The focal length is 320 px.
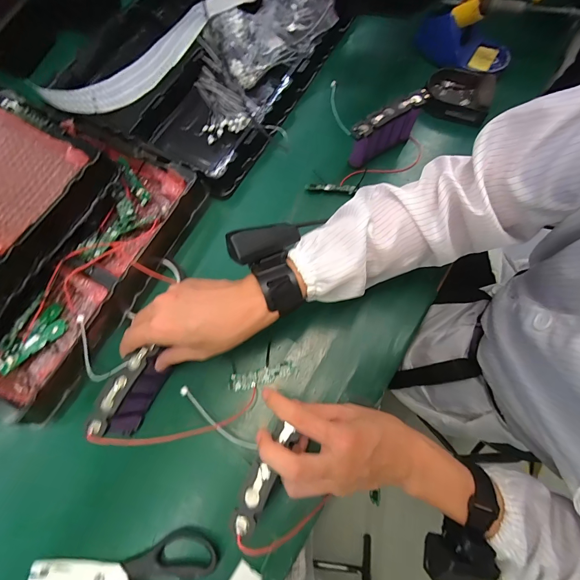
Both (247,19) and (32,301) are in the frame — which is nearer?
(32,301)

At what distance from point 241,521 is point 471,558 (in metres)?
0.21

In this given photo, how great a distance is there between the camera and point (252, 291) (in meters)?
0.32

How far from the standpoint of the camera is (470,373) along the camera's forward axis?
19.69 inches

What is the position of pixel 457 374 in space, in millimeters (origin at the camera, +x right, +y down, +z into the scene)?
(267, 132, 514)

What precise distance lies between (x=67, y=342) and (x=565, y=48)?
94.5 centimetres

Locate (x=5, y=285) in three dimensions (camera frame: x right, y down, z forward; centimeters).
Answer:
(-34.2, -0.7, 39.8)

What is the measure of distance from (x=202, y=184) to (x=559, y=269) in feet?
1.40

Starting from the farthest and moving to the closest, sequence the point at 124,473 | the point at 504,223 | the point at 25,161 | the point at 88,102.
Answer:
the point at 88,102, the point at 25,161, the point at 124,473, the point at 504,223

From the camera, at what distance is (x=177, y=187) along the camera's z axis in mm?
433

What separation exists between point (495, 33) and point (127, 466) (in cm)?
83.3

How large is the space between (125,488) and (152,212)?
1.136ft

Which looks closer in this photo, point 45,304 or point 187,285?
point 187,285

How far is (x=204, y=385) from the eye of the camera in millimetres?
418

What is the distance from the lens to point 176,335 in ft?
0.98

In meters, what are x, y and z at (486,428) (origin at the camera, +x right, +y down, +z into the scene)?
(0.319, 0.222, 0.528)

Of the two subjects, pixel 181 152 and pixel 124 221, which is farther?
pixel 181 152

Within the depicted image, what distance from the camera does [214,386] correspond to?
16.50 inches

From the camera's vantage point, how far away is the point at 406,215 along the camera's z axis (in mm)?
309

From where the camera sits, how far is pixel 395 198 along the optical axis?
12.49 inches

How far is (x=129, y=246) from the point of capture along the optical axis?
411 mm

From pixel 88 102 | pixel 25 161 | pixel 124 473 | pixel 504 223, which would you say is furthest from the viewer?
pixel 88 102

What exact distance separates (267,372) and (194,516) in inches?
6.70
